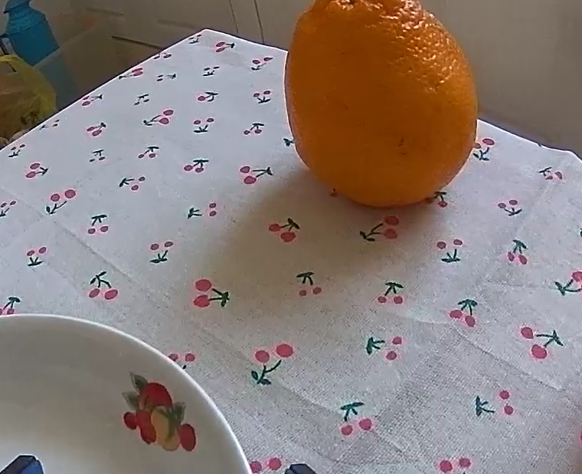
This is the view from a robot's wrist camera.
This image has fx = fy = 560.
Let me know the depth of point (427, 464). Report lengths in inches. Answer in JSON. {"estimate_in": 6.4}
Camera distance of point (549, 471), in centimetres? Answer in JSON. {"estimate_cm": 15.6}
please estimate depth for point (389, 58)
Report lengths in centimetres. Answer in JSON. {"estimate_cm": 19.7}
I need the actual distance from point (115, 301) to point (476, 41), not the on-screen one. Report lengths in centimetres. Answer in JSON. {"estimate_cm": 82.9}
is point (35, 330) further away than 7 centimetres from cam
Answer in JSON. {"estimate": true}
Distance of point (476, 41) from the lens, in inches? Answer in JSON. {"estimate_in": 34.2}
